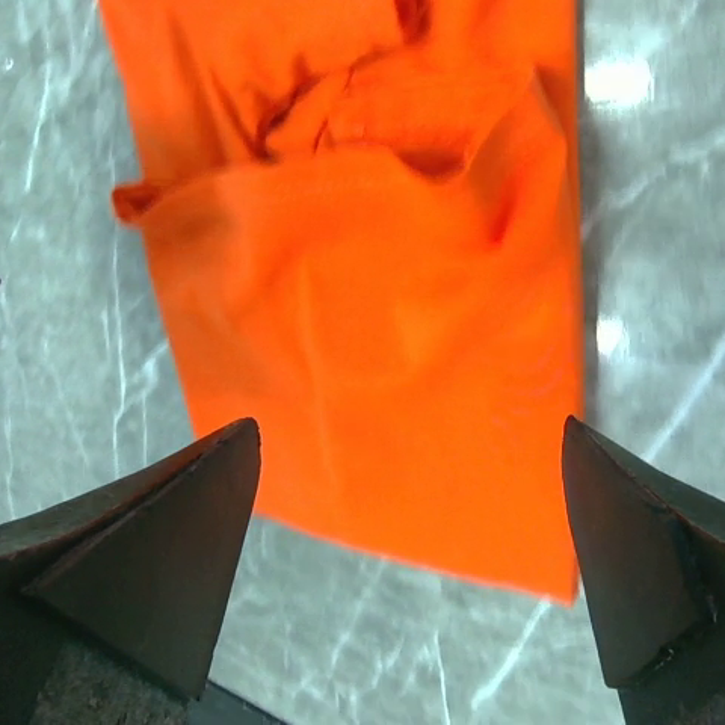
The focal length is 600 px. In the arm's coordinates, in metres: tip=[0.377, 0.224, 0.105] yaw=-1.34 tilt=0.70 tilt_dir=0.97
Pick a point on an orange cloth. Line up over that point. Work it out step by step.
Orange cloth: at (354, 200)
Going straight down, the gripper lands at: (519, 346)
Gap right in the picture ≈ -0.056 m
Gap up in the picture ≈ 0.048 m
Picture right, in the arm's axes = (cos(yaw), sin(yaw)) = (cos(-1.34), sin(-1.34)) = (0.229, -0.973)
Picture up, in the arm's axes = (-sin(yaw), cos(yaw)) = (0.973, 0.229)
Move = gap right × picture right + gap up × picture up = -0.056 × (0.229, -0.973) + 0.048 × (0.973, 0.229) = (0.034, 0.065) m
Target = tip + move = (0.377, 0.224) + (0.034, 0.065) = (0.411, 0.289) m
Distance to move = √(0.034² + 0.065²) = 0.073 m
Already lined up (within 0.02 m)? 0.073 ≥ 0.02, so no
